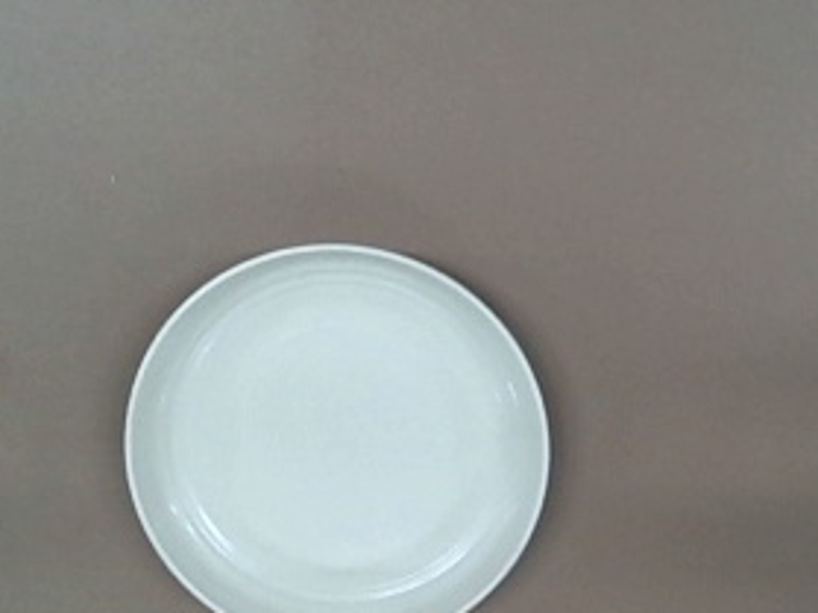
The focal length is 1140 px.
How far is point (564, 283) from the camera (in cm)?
54.2
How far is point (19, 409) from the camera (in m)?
0.555
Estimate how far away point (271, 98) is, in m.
0.523
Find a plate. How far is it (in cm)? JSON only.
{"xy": [338, 429], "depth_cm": 55.3}
